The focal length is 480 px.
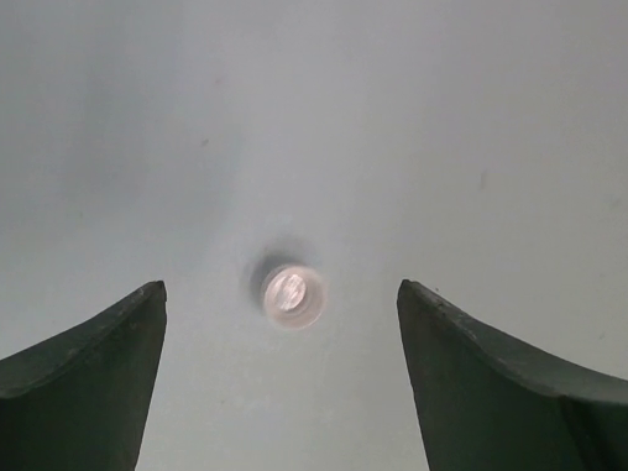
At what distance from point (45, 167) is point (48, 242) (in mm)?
30

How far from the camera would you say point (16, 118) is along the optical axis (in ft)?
0.581

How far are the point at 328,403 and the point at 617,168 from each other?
0.737ft

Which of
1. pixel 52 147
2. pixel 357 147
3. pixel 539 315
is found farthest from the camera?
pixel 539 315

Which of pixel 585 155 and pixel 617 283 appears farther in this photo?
pixel 617 283

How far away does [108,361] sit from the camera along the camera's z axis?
0.330 ft

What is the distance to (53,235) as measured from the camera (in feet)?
0.619

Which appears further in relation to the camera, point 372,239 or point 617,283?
point 617,283

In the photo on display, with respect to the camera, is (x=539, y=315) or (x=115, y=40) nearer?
(x=115, y=40)

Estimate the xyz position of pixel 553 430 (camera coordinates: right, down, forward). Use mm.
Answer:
(32, 26, 66)

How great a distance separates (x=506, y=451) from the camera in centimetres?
8.0

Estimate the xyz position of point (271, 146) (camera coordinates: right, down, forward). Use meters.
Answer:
(-0.019, -0.040, 0.217)

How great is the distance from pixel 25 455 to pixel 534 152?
277mm

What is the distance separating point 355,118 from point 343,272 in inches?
2.96

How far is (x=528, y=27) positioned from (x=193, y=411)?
0.259 metres

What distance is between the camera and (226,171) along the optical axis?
211mm

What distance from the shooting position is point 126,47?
18.8 cm

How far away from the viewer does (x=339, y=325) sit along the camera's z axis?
9.68 inches

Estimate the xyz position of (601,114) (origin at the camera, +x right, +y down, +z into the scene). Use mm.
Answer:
(168, -71, 290)

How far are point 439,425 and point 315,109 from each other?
15.3 centimetres

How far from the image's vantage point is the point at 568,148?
0.933ft

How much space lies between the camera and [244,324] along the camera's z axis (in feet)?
0.742

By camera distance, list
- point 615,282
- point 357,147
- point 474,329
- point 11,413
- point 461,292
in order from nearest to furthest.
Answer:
point 11,413, point 474,329, point 357,147, point 461,292, point 615,282
